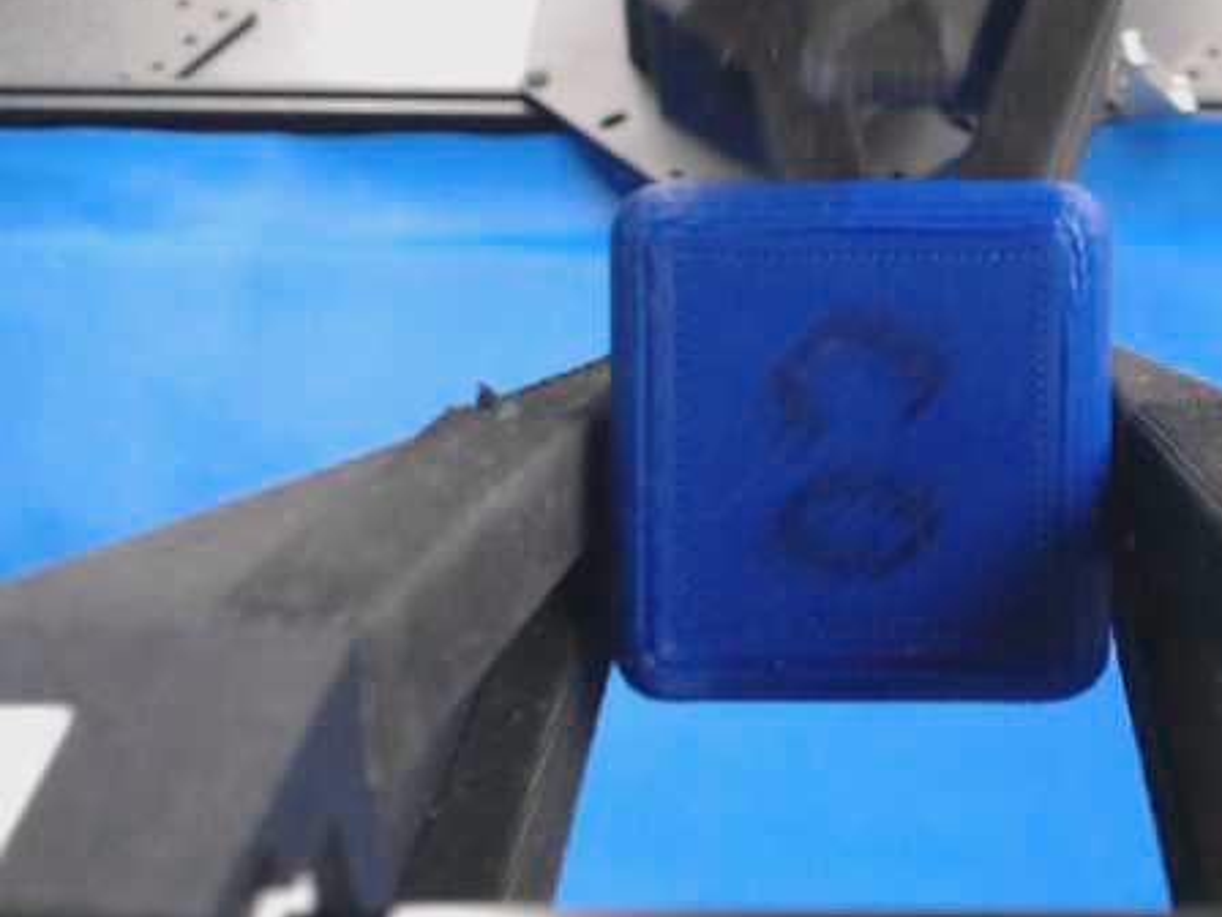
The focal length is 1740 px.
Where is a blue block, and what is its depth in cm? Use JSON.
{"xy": [860, 432], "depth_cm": 14.3}
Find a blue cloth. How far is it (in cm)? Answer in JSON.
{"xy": [246, 334], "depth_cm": 58.7}
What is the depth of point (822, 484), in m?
0.144
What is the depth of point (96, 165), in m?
0.633
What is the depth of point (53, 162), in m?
0.633
